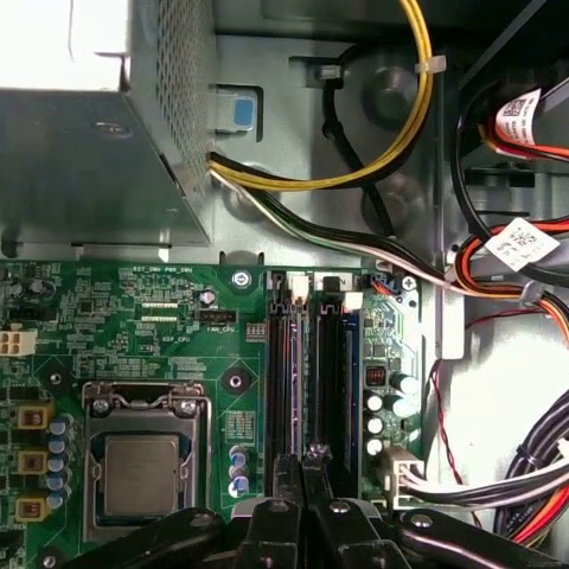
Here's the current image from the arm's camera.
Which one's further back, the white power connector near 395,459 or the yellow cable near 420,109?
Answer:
The white power connector, it's more distant.
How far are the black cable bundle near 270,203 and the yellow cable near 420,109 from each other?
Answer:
It's about 6.8 cm.
